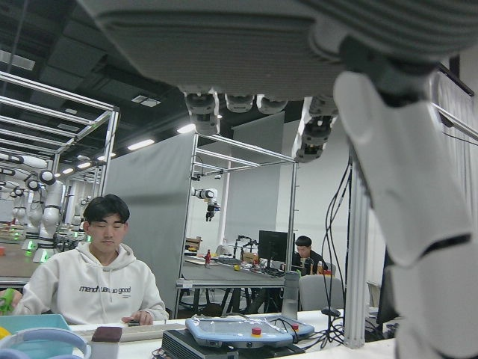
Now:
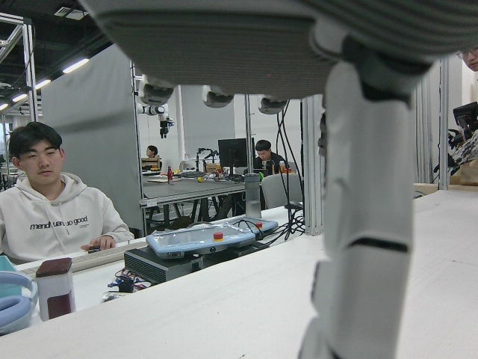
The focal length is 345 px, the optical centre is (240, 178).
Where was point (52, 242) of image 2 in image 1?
[95, 307]
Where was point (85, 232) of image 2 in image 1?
[126, 303]
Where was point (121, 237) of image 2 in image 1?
[157, 315]
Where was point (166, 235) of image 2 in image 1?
[205, 321]
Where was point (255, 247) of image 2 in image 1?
[290, 350]
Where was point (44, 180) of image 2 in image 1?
[104, 249]
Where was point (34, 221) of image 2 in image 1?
[84, 283]
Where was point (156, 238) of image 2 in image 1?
[196, 322]
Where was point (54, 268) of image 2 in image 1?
[107, 335]
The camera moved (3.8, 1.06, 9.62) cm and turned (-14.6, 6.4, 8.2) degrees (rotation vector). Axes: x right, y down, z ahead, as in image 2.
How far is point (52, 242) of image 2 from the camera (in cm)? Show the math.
Same point in image 1: (95, 307)
Lens distortion: small
Corrected for the turn = (95, 307) rotated by (14.6, -6.4, -8.2) degrees = (73, 239)
Shift in x = 73 − 52 = 21 px
Pixels from centre = 73 − 240 = -167 px
Depth = (focal length × move right − pixels from centre × move ahead) ÷ shift = (345 × 3.8 − (-167) × 9.62) ÷ 21 = (1311 − (-1606.54)) ÷ 21 = 2917.54 ÷ 21 = 138.9 cm
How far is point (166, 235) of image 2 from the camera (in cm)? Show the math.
Same point in image 1: (205, 321)
Lens distortion: small
Corrected for the turn = (205, 321) rotated by (14.6, -6.4, -8.2) degrees = (183, 233)
Shift in x = 183 − 166 = 17 px
Pixels from centre = 183 − 240 = -57 px
Depth = (focal length × move right − pixels from centre × move ahead) ÷ shift = (345 × 3.8 − (-57) × 9.62) ÷ 17 = (1311 − (-548.34)) ÷ 17 = 1859.34 ÷ 17 = 109.4 cm
